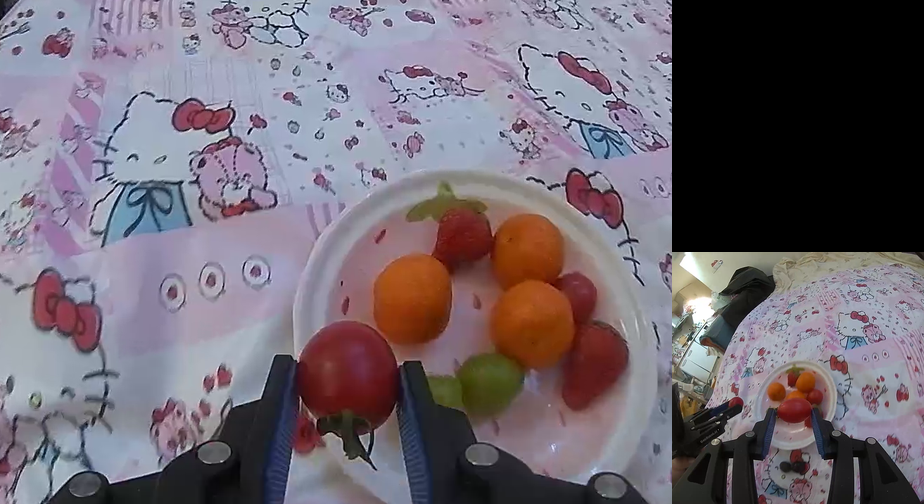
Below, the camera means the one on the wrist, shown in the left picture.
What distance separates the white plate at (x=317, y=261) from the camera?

20.9 centimetres

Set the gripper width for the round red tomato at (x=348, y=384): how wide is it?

2.7 centimetres

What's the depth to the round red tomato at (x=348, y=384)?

10.6 centimetres

